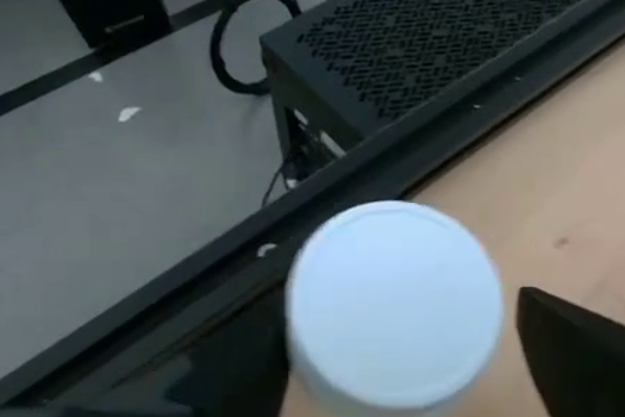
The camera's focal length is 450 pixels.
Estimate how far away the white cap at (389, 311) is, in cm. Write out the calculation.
Real size ≈ 4.0 cm
Edges: (314, 399), (463, 226)
Size in the image = √((463 - 314)² + (399 - 226)²) = 228 px
Distance = focal length × real size / size in the image = 450 × 4.0 / 228 = 7.9 cm
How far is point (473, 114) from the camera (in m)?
0.159
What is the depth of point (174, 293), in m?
0.123
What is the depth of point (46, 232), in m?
0.979
